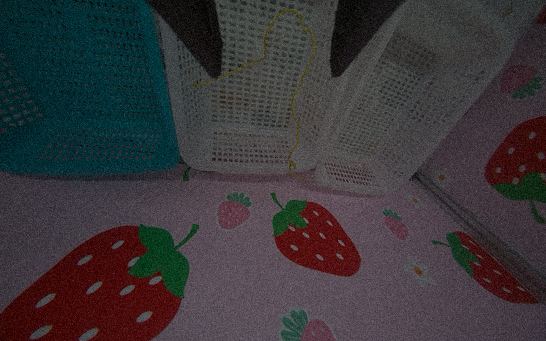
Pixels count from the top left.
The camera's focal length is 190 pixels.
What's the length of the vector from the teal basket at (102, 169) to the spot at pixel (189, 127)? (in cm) They're about 15.7 centimeters apart.
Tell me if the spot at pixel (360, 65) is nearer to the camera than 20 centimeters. nope
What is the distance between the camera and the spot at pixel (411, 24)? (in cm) Approximately 35.7 centimeters.
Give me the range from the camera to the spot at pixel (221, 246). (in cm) Maybe 32.4 centimeters.
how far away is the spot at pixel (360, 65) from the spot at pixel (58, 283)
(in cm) approx 51.2 centimeters
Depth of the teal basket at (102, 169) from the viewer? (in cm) Its depth is about 31.6 centimeters.
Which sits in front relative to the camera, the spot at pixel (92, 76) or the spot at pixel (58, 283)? The closer one is the spot at pixel (58, 283).
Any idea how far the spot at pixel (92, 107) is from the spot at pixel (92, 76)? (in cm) My estimate is 5.3 centimeters.
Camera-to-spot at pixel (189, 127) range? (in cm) Close to 32.3 centimeters.
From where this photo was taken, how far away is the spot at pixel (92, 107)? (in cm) It's about 34.9 centimeters away.
